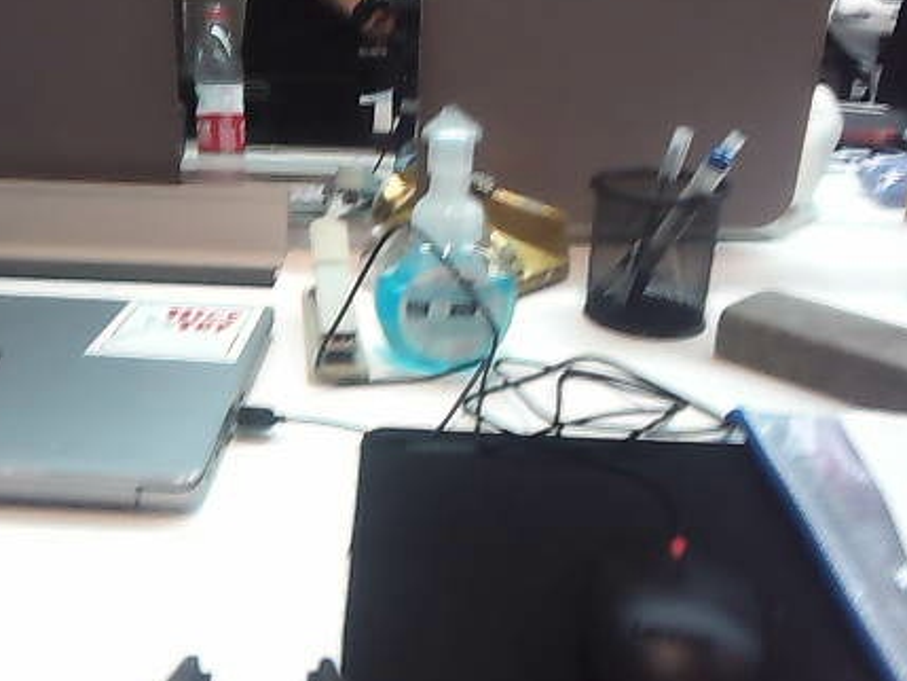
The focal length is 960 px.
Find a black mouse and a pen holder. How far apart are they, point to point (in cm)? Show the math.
Black mouse: at (673, 639), depth ≈ 32.6 cm
Pen holder: at (656, 237), depth ≈ 63.4 cm
Offset in the image plane ≈ 18.7 cm
Depth offset = 63.4 − 32.6 = 30.8 cm
Total distance = √(offset in the image plane² + depth offset²) = √(18.7² + 30.8²) = 36.0 cm
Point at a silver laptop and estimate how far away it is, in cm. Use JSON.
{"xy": [26, 398], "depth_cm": 50.8}
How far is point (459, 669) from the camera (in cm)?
35.0
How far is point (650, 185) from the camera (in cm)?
65.8
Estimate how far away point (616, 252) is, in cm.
65.1
